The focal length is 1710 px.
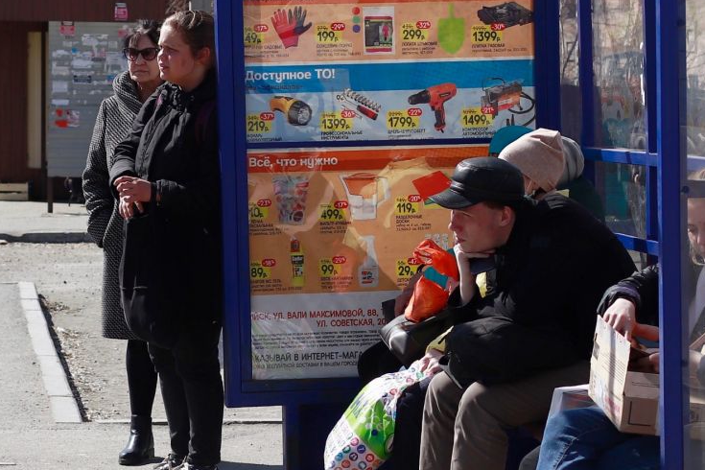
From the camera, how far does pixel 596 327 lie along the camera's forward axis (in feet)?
16.4

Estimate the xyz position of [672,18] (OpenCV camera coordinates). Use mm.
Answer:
(804, -543, 4280)

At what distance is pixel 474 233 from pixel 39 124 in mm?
20310

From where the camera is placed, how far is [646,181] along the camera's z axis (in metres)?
6.02

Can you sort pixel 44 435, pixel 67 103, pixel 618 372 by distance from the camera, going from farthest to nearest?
pixel 67 103
pixel 44 435
pixel 618 372

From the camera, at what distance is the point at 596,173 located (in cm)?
664

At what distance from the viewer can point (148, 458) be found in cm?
749

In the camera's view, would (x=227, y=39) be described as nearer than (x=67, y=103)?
Yes

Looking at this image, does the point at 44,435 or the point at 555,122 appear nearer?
the point at 555,122

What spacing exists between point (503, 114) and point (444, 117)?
0.23 m

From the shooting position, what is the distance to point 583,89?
6726 millimetres

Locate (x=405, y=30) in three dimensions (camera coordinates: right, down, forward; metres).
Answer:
(0.20, -0.78, 6.52)

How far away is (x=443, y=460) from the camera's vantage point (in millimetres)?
5448

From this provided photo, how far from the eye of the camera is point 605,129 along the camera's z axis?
21.6ft

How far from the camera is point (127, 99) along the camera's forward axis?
24.2 feet

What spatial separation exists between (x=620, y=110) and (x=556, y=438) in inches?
83.2

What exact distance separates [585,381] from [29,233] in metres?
14.2

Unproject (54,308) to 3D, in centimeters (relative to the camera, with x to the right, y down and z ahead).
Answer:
(-231, 57, 1329)

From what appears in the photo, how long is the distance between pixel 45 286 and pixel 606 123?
9.01 m

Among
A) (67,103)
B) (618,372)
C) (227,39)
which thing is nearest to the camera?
(618,372)

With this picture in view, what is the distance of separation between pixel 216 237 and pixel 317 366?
2.16 feet

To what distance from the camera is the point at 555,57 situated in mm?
6569
